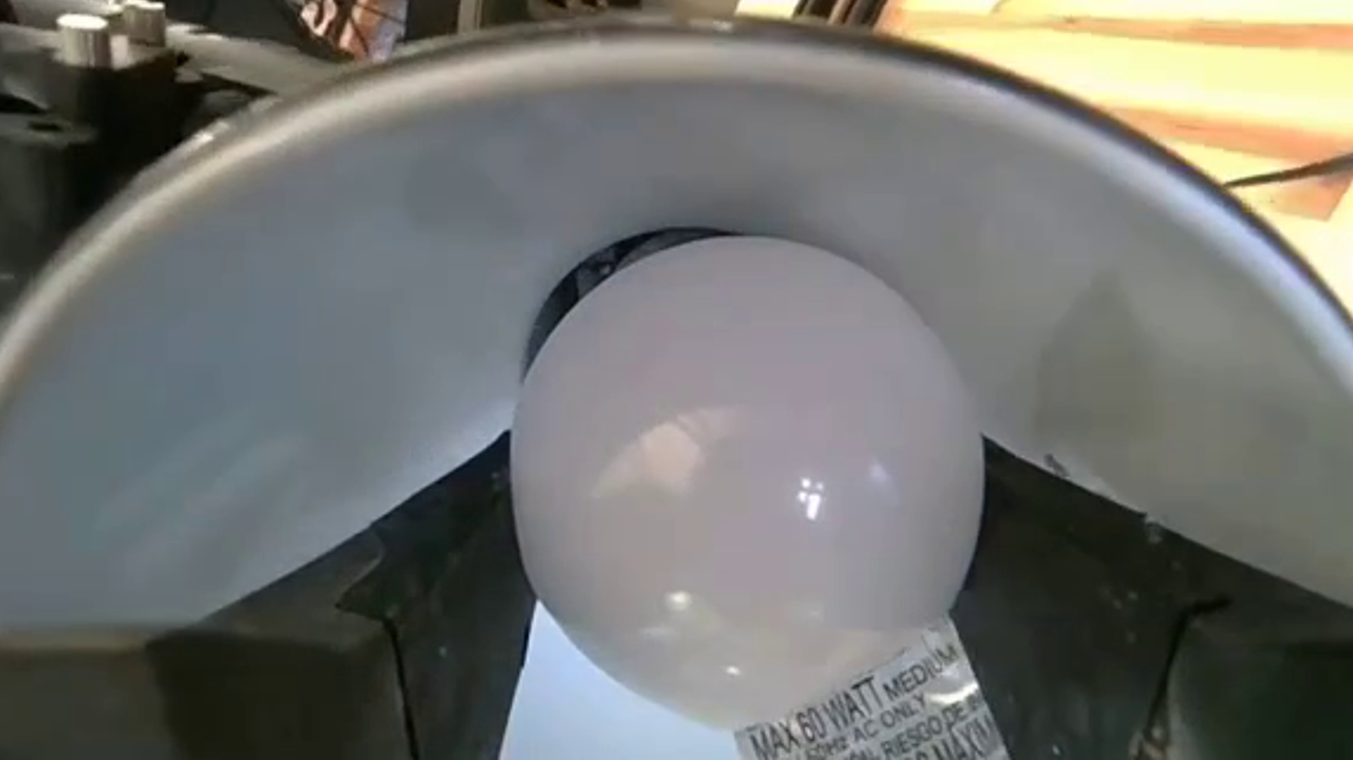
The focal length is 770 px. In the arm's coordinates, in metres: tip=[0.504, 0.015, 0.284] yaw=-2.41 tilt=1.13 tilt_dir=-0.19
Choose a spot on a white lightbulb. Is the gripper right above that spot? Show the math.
White lightbulb: pixel (742, 489)
Where the gripper would land: (1338, 605)
Gap right in the image ~ 0.024 m (measured in the arm's xy plane; from this camera angle, the point appears left of the landing spot)
Gap up in the image ~ -0.011 m (measured in the arm's xy plane; from this camera angle, the point appears above the landing spot)
Image right, in the arm's axes = (cos(yaw), sin(yaw)) = (cos(-2.41), sin(-2.41)) = (-0.744, -0.668)
Image up, in the arm's axes = (-sin(yaw), cos(yaw)) = (0.668, -0.744)
Move = gap right * image right + gap up * image up = 0.024 * (-0.744, -0.668) + (-0.011) * (0.668, -0.744) = (-0.025, -0.008) m
New position = tip + move = (0.504, 0.015) + (-0.025, -0.008) = (0.479, 0.007) m
Distance to move = sqrt((-0.025)**2 + (-0.008)**2) = 0.026 m
Lined up (within 0.02 m)? 0.026 >= 0.02, so no
